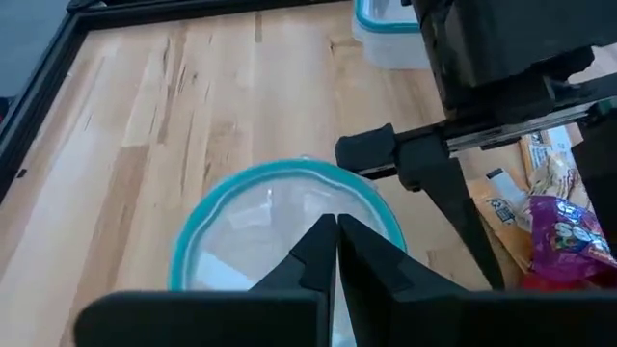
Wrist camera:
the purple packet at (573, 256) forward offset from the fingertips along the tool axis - 5.5 cm
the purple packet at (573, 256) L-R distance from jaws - Right: 14.0 cm
